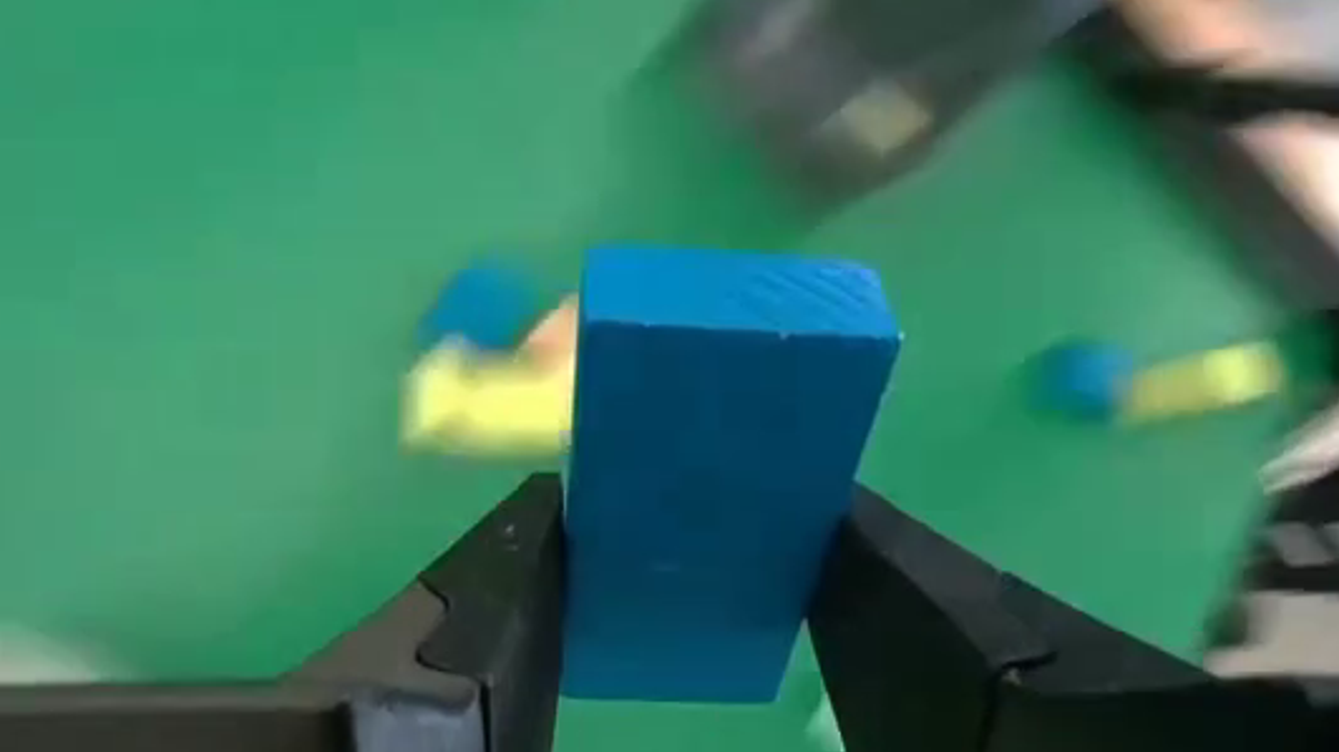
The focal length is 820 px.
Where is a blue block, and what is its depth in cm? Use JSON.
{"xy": [723, 474], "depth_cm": 8.5}
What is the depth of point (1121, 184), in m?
0.49
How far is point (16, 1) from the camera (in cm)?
30.9
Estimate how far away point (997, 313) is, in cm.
43.9
